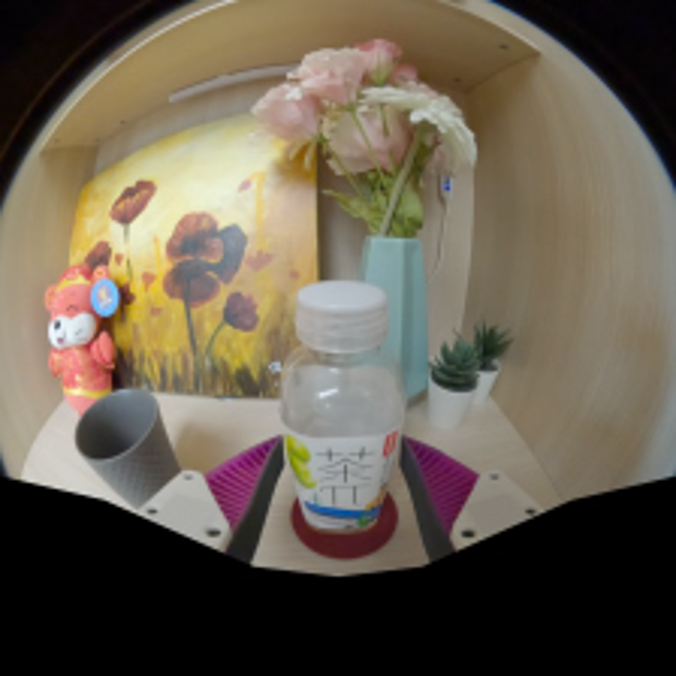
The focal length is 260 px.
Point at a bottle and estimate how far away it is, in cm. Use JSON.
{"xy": [342, 399], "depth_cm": 10.8}
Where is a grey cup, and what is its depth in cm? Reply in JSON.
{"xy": [122, 417], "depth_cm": 16.4}
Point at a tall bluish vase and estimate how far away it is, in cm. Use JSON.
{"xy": [396, 267], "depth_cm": 23.1}
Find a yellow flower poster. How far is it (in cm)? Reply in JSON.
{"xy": [206, 233], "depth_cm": 28.0}
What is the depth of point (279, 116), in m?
0.172
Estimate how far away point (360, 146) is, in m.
0.195
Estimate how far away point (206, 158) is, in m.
0.258
